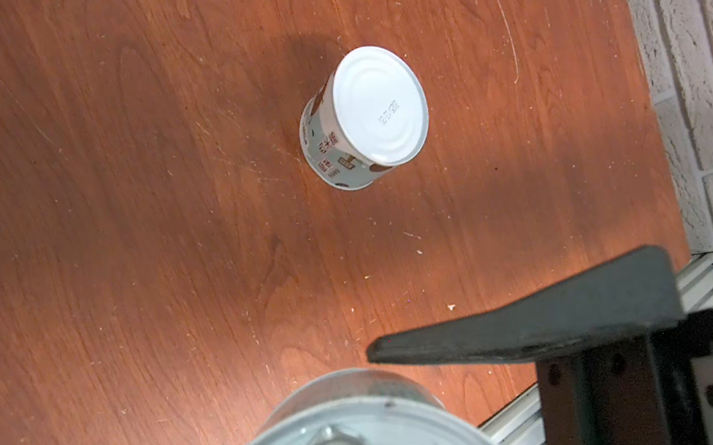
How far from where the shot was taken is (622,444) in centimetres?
12.5

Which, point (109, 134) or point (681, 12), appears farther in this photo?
point (681, 12)

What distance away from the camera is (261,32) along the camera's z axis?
1.131 feet

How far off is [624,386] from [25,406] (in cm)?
29.3

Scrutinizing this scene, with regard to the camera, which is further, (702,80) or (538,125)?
(702,80)

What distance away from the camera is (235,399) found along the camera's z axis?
0.283 metres

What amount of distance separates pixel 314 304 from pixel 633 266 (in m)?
0.242

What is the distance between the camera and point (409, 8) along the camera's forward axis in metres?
0.418

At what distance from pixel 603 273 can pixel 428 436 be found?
0.065 m

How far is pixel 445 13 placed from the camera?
0.438 metres

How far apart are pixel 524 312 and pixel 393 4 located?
359 millimetres

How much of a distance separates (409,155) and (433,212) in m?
0.093

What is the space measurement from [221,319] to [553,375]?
216 millimetres

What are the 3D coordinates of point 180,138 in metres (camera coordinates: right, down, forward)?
(-0.116, -0.049, 0.303)

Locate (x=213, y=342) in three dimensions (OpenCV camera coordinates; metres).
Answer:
(-0.095, 0.076, 0.285)

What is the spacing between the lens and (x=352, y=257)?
1.131ft

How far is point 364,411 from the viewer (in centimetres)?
7.7

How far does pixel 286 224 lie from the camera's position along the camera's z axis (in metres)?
0.325

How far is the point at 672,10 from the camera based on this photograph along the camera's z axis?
0.601 meters

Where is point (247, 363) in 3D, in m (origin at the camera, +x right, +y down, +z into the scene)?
(-0.075, 0.092, 0.292)

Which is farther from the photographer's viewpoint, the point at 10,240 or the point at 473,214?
the point at 473,214

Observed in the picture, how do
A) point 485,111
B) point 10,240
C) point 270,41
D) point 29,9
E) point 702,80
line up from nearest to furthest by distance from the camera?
1. point 10,240
2. point 29,9
3. point 270,41
4. point 485,111
5. point 702,80

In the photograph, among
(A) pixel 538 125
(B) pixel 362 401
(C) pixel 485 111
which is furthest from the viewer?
(A) pixel 538 125
